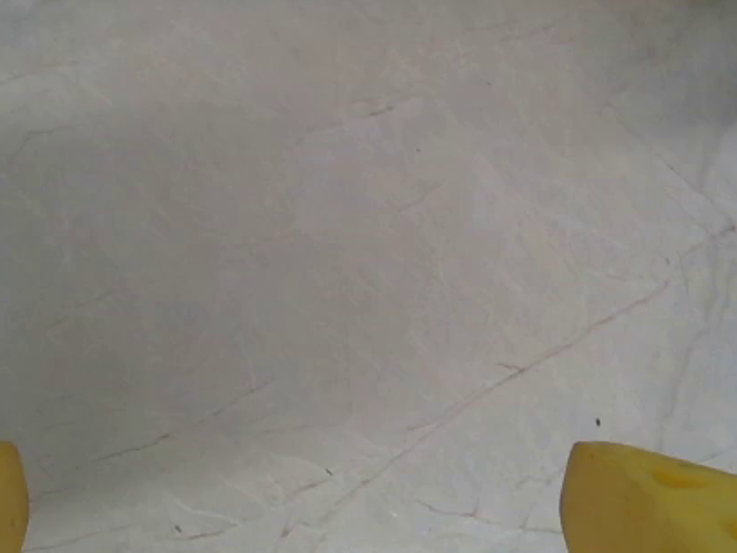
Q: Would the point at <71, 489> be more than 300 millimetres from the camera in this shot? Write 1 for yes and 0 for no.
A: 0
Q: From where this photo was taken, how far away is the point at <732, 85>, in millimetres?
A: About 255 millimetres.
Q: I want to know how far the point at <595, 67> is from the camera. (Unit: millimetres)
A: It's roughly 230 millimetres from the lens.
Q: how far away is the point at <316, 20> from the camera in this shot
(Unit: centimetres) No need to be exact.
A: That's 19 centimetres.
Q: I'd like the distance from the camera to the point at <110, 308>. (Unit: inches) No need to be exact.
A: Somewhere near 6 inches.
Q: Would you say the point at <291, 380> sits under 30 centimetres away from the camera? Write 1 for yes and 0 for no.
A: 1
